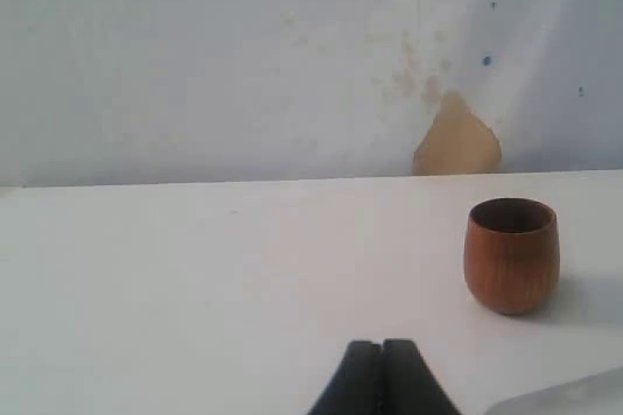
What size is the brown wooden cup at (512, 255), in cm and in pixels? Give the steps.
Physical span: about 9.7 cm
Endpoints: (512, 198), (512, 314)
Span in the image = 314 - 198 = 116 px
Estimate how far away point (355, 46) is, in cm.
71.1
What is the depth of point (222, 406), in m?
0.387
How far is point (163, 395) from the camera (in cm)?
40.1
